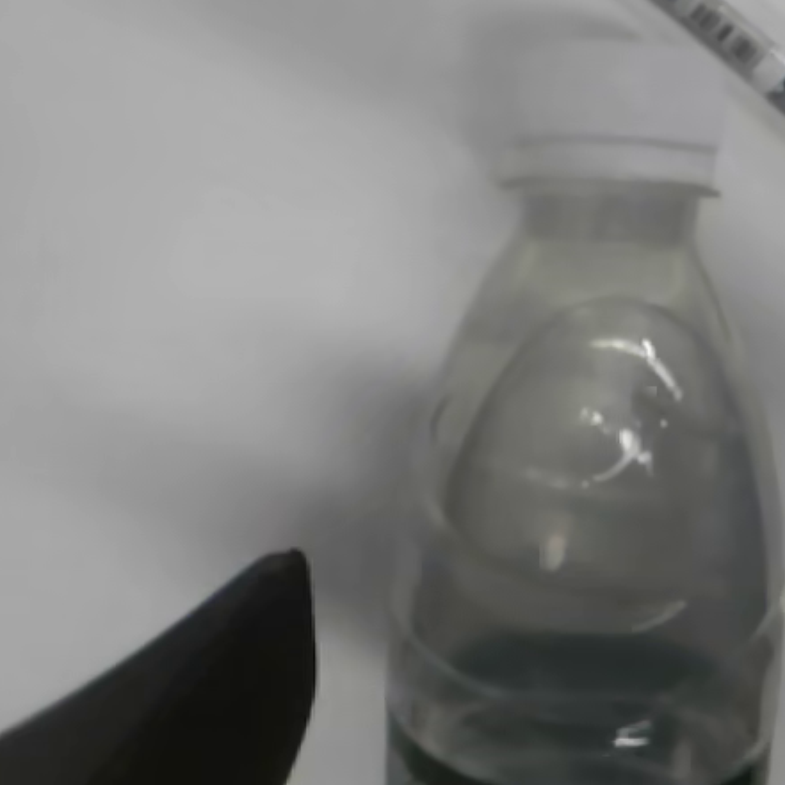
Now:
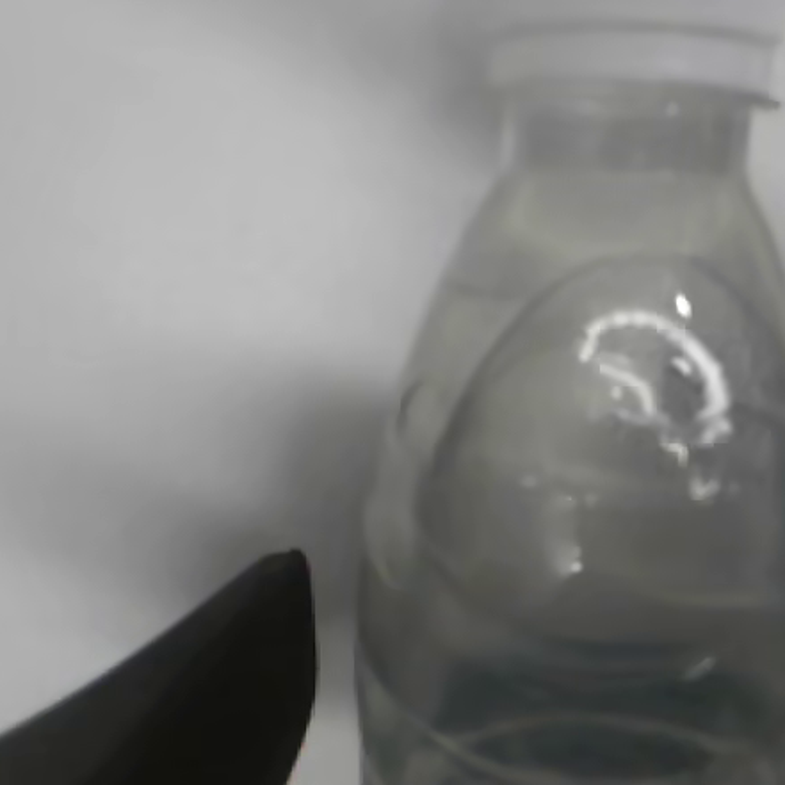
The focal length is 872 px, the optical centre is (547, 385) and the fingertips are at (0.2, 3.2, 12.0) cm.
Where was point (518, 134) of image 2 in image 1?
[525, 211]
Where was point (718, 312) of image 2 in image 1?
[676, 349]
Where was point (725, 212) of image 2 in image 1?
[679, 273]
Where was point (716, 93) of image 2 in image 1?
[672, 186]
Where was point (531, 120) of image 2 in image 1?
[534, 201]
